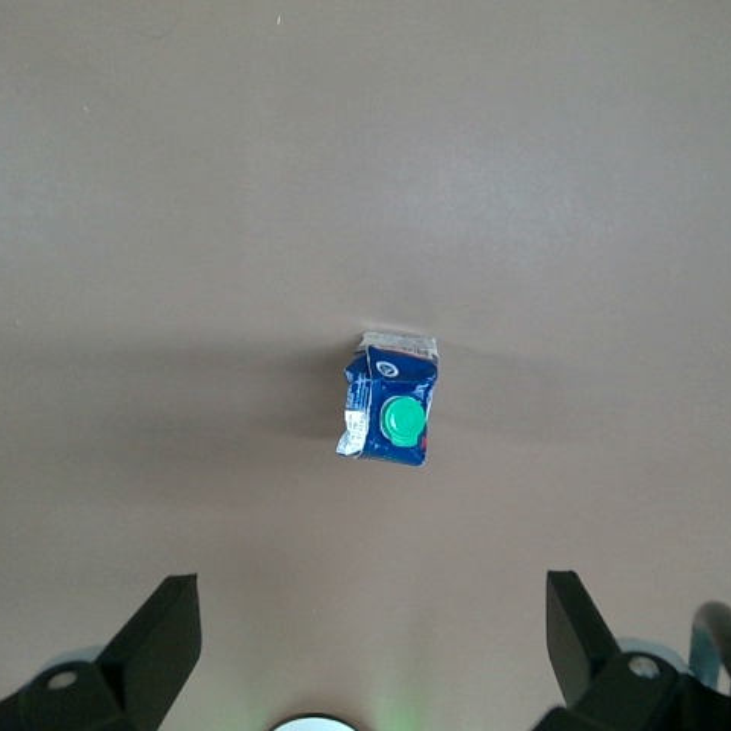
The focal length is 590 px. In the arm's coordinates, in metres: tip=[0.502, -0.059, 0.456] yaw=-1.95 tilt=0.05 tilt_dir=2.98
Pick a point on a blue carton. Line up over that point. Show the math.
Blue carton: at (393, 372)
Where the gripper would land: (388, 392)
Offset right in the picture ≈ 0.003 m
Offset up in the picture ≈ 0.011 m
Picture right, in the arm's axes = (cos(yaw), sin(yaw)) = (cos(-1.95), sin(-1.95)) = (-0.370, -0.929)
Picture up, in the arm's axes = (-sin(yaw), cos(yaw)) = (0.929, -0.370)
Move = offset right · picture right + offset up · picture up = 0.003 · (-0.370, -0.929) + 0.011 · (0.929, -0.370) = (0.009, -0.007) m
Target = tip + move = (0.502, -0.059) + (0.009, -0.007) = (0.511, -0.066) m
Distance to move = √(0.009² + (-0.007)²) = 0.011 m
Lined up before moving (within 0.02 m)? 0.011 < 0.02, so yes
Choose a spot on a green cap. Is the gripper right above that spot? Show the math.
Green cap: at (402, 414)
Where the gripper would land: (388, 392)
Offset right in the picture ≈ 0.010 m
Offset up in the picture ≈ -0.017 m
Picture right, in the arm's axes = (cos(yaw), sin(yaw)) = (cos(-1.95), sin(-1.95)) = (-0.370, -0.929)
Picture up, in the arm's axes = (-sin(yaw), cos(yaw)) = (0.929, -0.370)
Move = offset right · picture right + offset up · picture up = 0.010 · (-0.370, -0.929) + (-0.017) · (0.929, -0.370) = (-0.019, -0.003) m
Target = tip + move = (0.502, -0.059) + (-0.019, -0.003) = (0.483, -0.062) m
Distance to move = √((-0.019)² + (-0.003)²) = 0.019 m
Lined up (within 0.02 m)? 0.019 < 0.02, so yes
